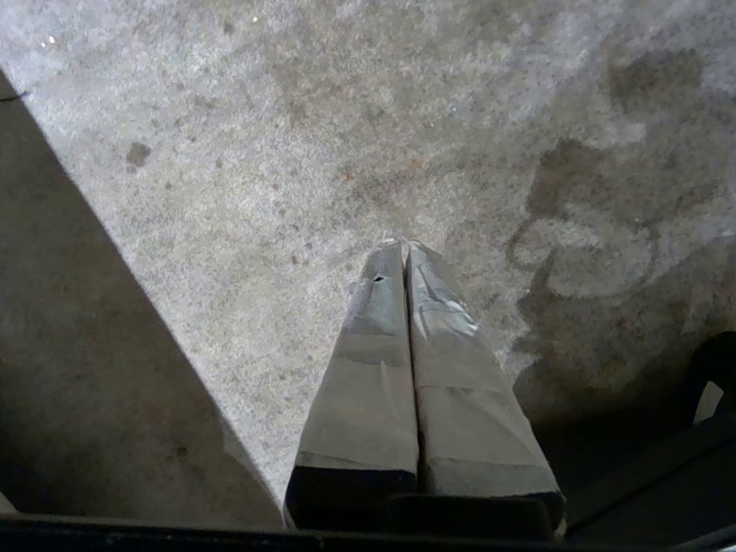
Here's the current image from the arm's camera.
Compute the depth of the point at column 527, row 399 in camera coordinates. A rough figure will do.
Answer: Looks like 50 centimeters.
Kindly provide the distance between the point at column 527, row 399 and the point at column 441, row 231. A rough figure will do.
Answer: Close to 20 centimeters.
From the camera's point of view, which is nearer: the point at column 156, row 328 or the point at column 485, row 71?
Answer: Looks like the point at column 485, row 71.
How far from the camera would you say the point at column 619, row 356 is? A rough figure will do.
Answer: The depth is 48 centimeters.
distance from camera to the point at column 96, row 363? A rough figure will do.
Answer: Its depth is about 50 centimeters.
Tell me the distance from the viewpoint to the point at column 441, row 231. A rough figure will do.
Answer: It's about 45 centimeters away.
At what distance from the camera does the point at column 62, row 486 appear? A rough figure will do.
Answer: Estimated at 55 centimeters.
